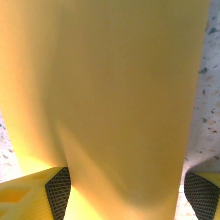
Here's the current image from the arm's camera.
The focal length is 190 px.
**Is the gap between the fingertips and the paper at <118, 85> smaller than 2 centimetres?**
Nope

